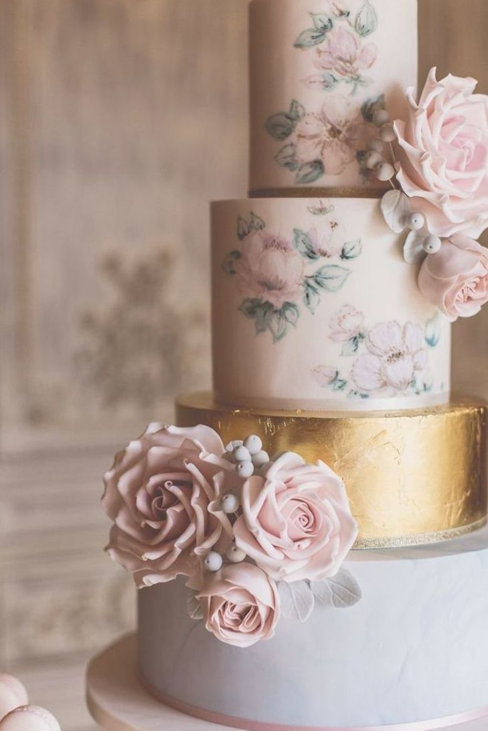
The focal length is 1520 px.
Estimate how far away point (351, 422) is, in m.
0.973
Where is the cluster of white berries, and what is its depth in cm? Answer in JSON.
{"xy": [231, 501], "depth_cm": 91.5}
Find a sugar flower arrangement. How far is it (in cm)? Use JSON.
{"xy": [232, 528], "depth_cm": 91.9}
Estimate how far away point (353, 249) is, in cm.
99.0
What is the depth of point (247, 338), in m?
1.020
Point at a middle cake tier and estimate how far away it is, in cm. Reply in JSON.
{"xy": [322, 309], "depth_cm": 99.2}
